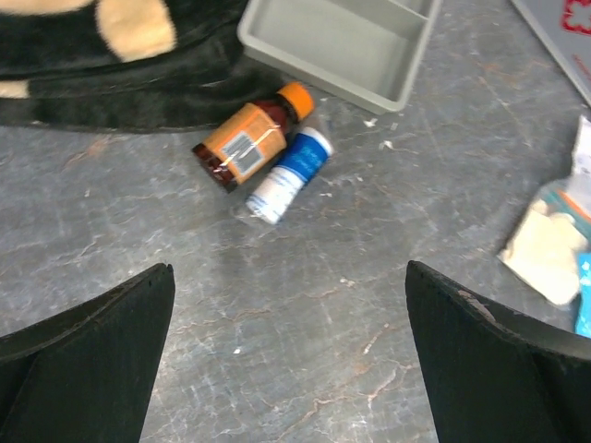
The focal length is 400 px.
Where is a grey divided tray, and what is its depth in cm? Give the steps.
Position in the image: (345, 43)
Edges: (250, 56), (421, 56)
Size in the image = 421 - 250 = 171 px
Real size: about 14.1 cm
Depth = focal length * real size / size in the image = 400 * 14.1 / 171 = 33.0 cm
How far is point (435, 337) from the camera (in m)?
0.117
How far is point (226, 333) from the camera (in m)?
0.327
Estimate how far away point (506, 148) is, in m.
0.379
